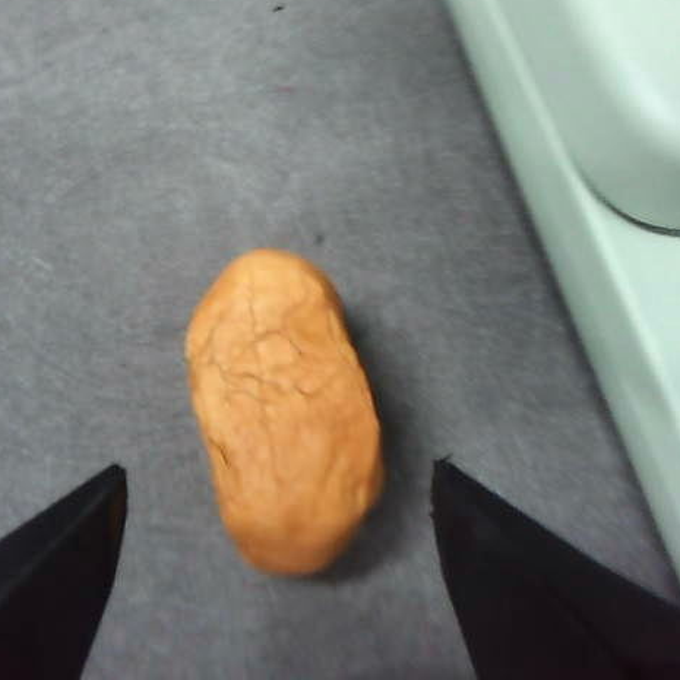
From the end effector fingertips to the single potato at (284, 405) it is 5.2 cm.
